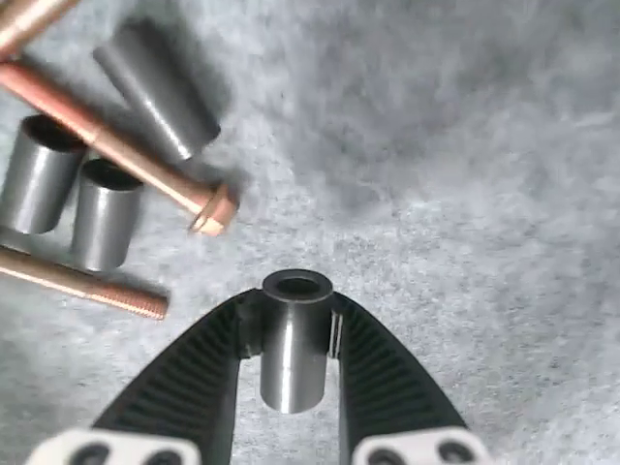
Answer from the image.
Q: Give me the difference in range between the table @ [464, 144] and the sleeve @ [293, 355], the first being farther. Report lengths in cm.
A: ~2 centimetres
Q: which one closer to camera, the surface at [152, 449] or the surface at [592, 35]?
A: The surface at [152, 449]
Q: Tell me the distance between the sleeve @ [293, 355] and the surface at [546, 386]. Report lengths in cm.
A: ~16 centimetres
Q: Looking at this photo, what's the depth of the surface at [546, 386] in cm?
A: ~21 centimetres
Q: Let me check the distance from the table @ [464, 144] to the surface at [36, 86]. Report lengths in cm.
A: ~13 centimetres
